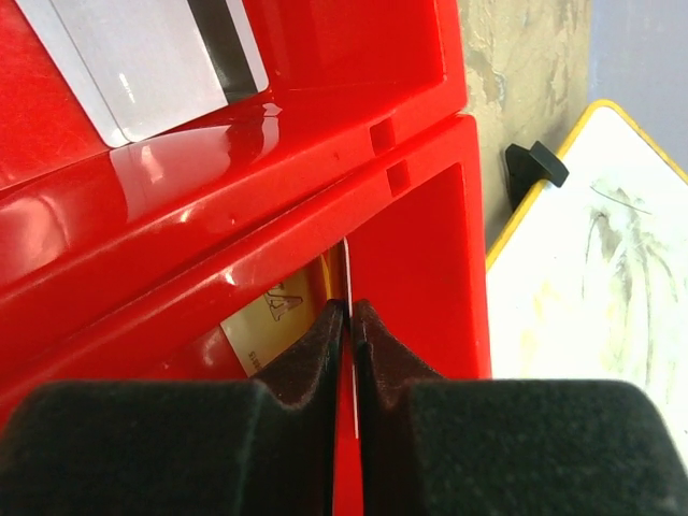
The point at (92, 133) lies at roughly 11.7 cm from the camera.
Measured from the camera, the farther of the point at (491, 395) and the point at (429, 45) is the point at (429, 45).
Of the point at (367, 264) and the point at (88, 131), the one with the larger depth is the point at (367, 264).
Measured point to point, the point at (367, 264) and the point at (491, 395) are 12.5 cm apart.
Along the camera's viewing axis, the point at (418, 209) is 13.1 cm out.
